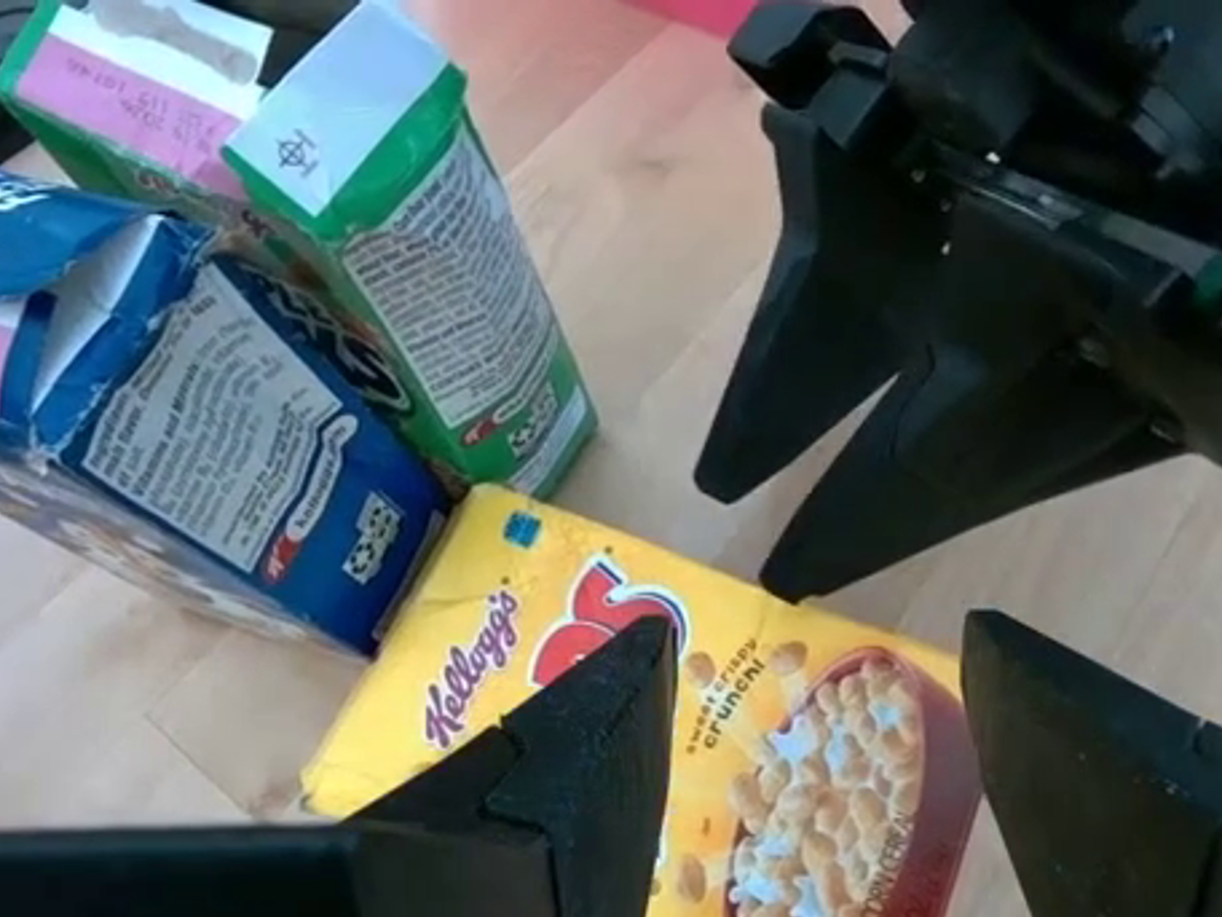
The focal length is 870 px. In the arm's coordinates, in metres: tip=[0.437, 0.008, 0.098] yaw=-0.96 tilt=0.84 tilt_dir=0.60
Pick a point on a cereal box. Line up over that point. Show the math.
Cereal box: pixel (371, 186)
Spot straight below the gripper: (787, 745)
Error right in the picture ≈ -0.066 m
Error up in the picture ≈ 0.068 m
Picture right, in the arm's axes = (cos(yaw), sin(yaw)) = (cos(-0.96), sin(-0.96)) = (0.574, -0.819)
Picture up, in the arm's axes = (-sin(yaw), cos(yaw)) = (0.819, 0.574)
Move = error right × picture right + error up × picture up = -0.066 × (0.574, -0.819) + 0.068 × (0.819, 0.574) = (0.018, 0.093) m
Target = tip + move = (0.437, 0.008) + (0.018, 0.093) = (0.455, 0.101) m
Distance to move = √(0.018² + 0.093²) = 0.095 m
Lined up already (within 0.02 m)? 0.095 ≥ 0.02, so no
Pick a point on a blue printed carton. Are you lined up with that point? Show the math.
Blue printed carton: pixel (103, 387)
Spot straight below the gripper: (787, 745)
Error right in the picture ≈ -0.099 m
Error up in the picture ≈ 0.035 m
Picture right, in the arm's axes = (cos(yaw), sin(yaw)) = (cos(-0.96), sin(-0.96)) = (0.574, -0.819)
Picture up, in the arm's axes = (-sin(yaw), cos(yaw)) = (0.819, 0.574)
Move = error right × picture right + error up × picture up = -0.099 × (0.574, -0.819) + 0.035 × (0.819, 0.574) = (-0.028, 0.101) m
Target = tip + move = (0.437, 0.008) + (-0.028, 0.101) = (0.409, 0.109) m
Distance to move = √((-0.028)² + 0.101²) = 0.105 m
Lined up (within 0.02 m)? 0.105 ≥ 0.02, so no
